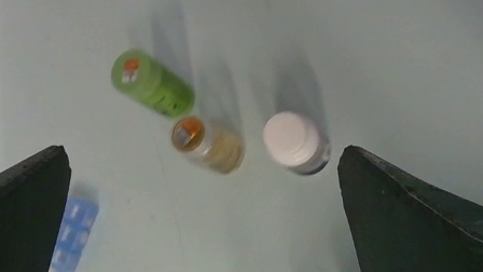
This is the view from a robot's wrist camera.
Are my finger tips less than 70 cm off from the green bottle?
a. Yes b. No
a

